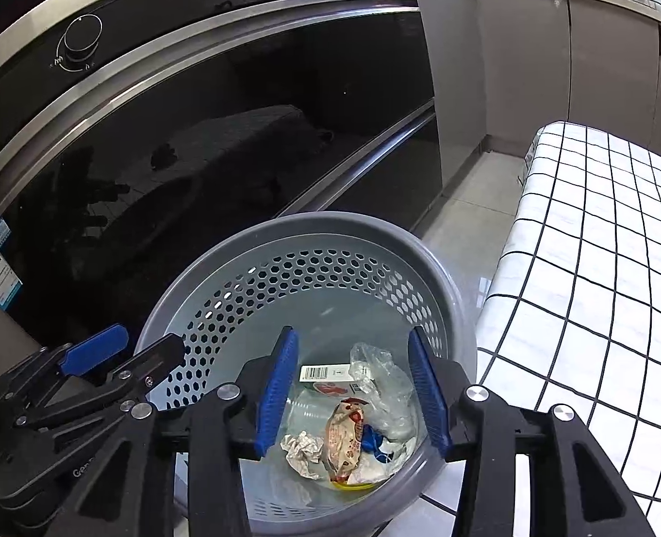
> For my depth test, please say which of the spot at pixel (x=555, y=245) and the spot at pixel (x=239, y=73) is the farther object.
the spot at pixel (x=239, y=73)
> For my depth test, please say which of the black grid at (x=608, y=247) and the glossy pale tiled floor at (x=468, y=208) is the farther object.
the glossy pale tiled floor
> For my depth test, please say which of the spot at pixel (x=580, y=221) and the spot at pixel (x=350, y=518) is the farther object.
the spot at pixel (x=580, y=221)
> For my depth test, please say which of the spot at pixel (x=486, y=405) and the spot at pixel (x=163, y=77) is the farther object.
the spot at pixel (x=163, y=77)
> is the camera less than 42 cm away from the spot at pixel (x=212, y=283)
yes
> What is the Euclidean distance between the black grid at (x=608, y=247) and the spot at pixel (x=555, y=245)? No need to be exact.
6 cm
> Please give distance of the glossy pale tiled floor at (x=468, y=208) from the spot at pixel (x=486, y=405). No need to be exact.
96 cm
